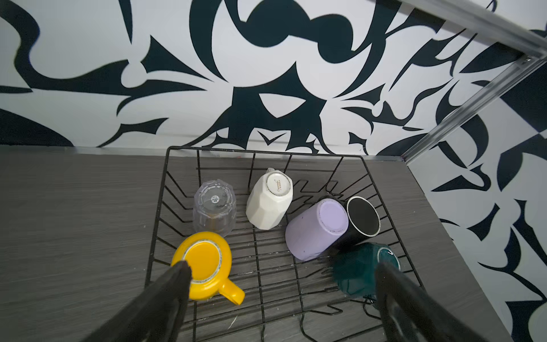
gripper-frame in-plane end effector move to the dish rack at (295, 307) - 0.032 meters right; 0.309 meters down.
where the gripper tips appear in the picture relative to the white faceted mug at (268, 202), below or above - Below.
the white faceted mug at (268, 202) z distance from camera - 0.327 meters.
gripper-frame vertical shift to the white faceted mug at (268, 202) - 0.114 meters down.
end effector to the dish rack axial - 0.150 meters.
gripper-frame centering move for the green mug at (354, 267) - 0.137 meters right; 0.225 meters down.
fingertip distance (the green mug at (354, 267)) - 0.313 meters.
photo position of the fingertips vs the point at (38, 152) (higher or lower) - Lower.
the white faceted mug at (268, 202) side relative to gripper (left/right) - Left.
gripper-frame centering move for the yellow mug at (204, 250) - 0.102 meters left; 0.127 meters down.
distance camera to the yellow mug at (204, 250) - 0.260 meters.
